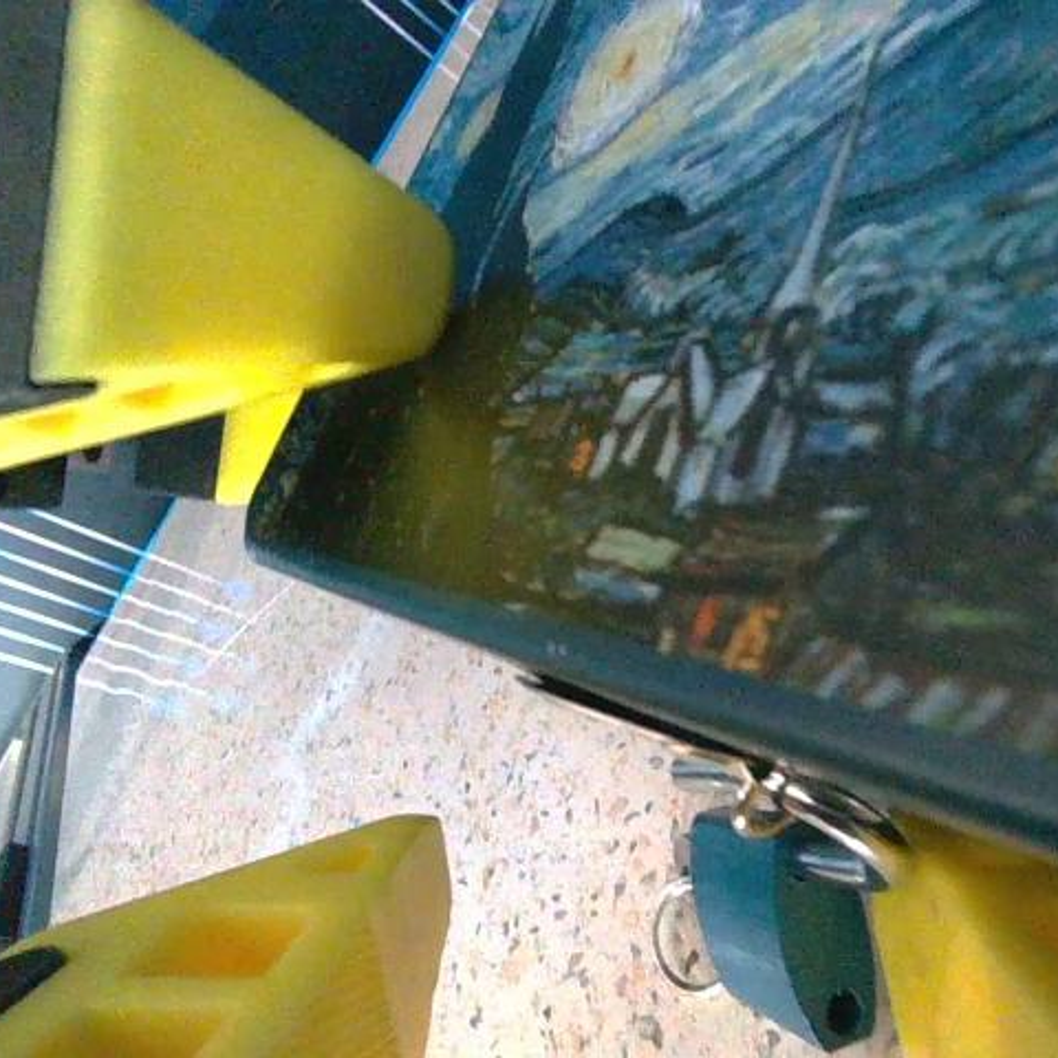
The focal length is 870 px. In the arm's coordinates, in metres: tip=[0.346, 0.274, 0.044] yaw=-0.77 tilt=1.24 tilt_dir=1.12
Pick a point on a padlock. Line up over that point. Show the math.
Padlock: at (783, 951)
Going straight down, the gripper lands at: (723, 879)
Gap right in the picture ≈ 0.003 m
Gap up in the picture ≈ -0.008 m
Picture right, in the arm's axes = (cos(yaw), sin(yaw)) = (cos(-0.77), sin(-0.77)) = (0.718, -0.696)
Picture up, in the arm's axes = (-sin(yaw), cos(yaw)) = (0.696, 0.718)
Move = gap right · picture right + gap up · picture up = 0.003 · (0.718, -0.696) + (-0.008) · (0.696, 0.718) = (-0.003, -0.008) m
Goal = tip + move = (0.346, 0.274) + (-0.003, -0.008) = (0.343, 0.266) m
Distance to move = √((-0.003)² + (-0.008)²) = 0.009 m
Lined up to begin with (within 0.02 m)? 0.009 < 0.02, so yes
